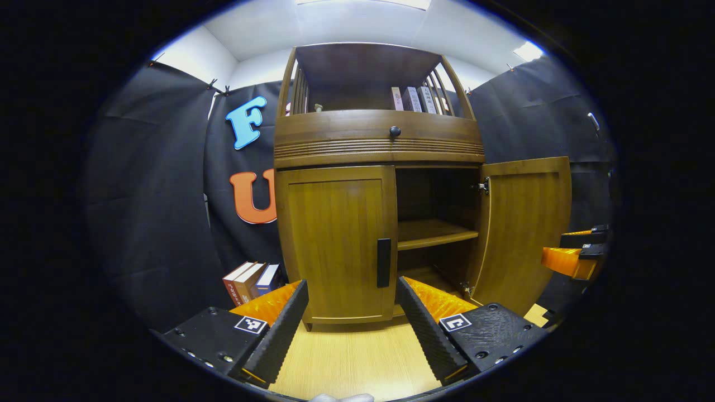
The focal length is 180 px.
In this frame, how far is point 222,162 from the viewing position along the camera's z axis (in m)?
0.697

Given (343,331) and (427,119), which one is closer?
(427,119)

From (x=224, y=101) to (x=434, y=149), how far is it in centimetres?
111.3

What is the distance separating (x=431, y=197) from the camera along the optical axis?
0.720 m

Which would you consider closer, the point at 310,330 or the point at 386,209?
the point at 386,209

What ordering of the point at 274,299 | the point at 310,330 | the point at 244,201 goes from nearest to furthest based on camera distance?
1. the point at 274,299
2. the point at 310,330
3. the point at 244,201

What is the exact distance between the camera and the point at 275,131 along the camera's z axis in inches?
13.71

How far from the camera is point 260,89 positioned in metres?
0.712

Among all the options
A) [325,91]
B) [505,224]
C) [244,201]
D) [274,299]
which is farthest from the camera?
[244,201]

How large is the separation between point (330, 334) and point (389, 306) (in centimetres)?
25.8

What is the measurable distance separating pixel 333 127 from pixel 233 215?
71.8 centimetres

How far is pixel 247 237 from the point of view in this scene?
76.4cm

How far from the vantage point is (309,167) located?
362 millimetres

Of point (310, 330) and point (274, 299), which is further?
point (310, 330)

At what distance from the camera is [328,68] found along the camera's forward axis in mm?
504

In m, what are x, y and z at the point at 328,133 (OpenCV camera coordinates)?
(-0.057, -0.171, 0.358)

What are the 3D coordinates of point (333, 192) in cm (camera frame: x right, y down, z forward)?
(-4.3, -2.6, 36.8)

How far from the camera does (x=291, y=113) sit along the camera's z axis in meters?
0.438

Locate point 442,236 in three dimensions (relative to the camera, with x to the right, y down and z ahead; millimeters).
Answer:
(230, 99, 420)

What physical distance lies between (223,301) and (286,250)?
0.717 metres

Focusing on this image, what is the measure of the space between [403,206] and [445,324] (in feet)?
2.219

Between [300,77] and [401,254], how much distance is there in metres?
0.913

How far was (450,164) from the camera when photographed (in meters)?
0.383
